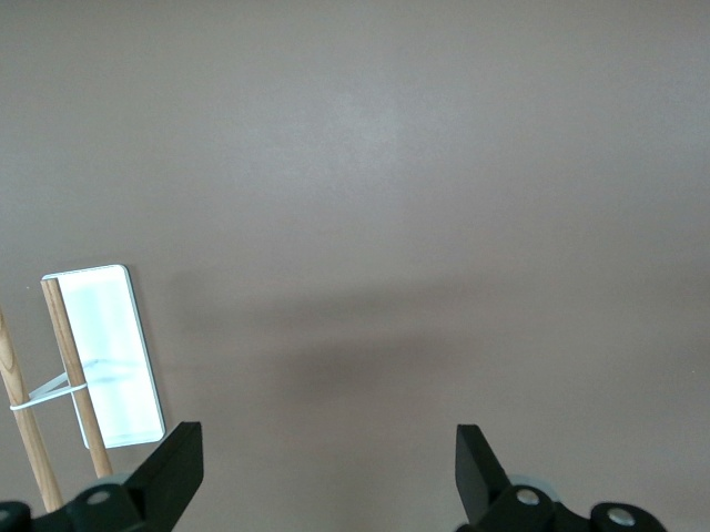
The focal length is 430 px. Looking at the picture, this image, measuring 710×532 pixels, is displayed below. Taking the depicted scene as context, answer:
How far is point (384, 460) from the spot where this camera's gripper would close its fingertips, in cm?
46.4

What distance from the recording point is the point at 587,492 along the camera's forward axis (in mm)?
591

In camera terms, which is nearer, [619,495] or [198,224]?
[198,224]

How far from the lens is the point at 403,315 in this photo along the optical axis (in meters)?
0.550

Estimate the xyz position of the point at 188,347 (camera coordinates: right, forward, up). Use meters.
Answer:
(-0.221, 0.556, -0.100)

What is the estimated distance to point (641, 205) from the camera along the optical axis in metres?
0.527

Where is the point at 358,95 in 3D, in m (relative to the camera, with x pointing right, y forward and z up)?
(0.001, 0.506, 0.207)

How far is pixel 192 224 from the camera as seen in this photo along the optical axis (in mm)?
530

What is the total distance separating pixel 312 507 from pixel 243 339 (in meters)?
0.257

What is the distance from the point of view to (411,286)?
544 millimetres

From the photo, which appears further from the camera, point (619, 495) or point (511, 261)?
point (619, 495)

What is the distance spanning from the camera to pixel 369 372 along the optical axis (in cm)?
56.2

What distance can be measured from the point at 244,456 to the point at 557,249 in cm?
49.3

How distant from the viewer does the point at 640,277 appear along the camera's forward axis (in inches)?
21.33

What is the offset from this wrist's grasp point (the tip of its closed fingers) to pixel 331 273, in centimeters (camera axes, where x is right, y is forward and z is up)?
(-2.4, 37.7, 5.9)

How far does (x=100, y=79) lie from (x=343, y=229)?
1.105 feet

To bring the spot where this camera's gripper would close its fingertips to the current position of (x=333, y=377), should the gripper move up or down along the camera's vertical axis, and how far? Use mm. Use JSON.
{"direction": "down", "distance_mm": 77}

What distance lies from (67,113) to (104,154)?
63 millimetres

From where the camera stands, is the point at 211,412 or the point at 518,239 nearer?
the point at 518,239

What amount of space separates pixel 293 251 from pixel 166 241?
15.8 cm

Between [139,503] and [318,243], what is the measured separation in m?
0.434

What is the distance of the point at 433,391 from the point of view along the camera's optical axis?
56.7cm

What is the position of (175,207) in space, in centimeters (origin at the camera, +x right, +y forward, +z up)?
(-22.5, 52.7, 7.8)

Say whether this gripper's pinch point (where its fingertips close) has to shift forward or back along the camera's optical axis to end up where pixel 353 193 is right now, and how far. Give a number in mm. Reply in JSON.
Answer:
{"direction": "forward", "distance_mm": 360}

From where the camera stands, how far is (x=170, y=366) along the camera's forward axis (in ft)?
1.839
